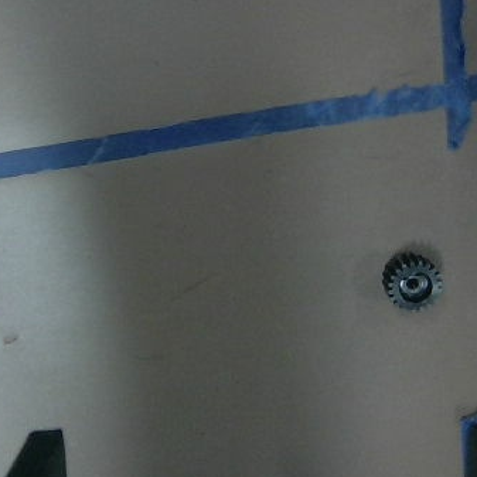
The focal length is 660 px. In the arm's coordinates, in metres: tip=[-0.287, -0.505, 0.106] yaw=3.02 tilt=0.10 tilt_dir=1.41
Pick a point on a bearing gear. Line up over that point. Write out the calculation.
Bearing gear: pixel (412, 280)
Going straight down, the gripper lands at: (243, 286)
Offset right in the picture ~ 0.069 m
Offset up in the picture ~ 0.001 m
Picture right, in the arm's axes = (cos(yaw), sin(yaw)) = (cos(3.02), sin(3.02)) = (-0.993, 0.121)
Picture up, in the arm's axes = (-sin(yaw), cos(yaw)) = (-0.121, -0.993)
Move = offset right * picture right + offset up * picture up = 0.069 * (-0.993, 0.121) + 0.001 * (-0.121, -0.993) = (-0.069, 0.007) m
Goal = tip + move = (-0.287, -0.505) + (-0.069, 0.007) = (-0.356, -0.498) m
Distance to move = sqrt((-0.069)**2 + 0.007**2) = 0.069 m
Lined up before moving (within 0.02 m)? 0.069 >= 0.02, so no
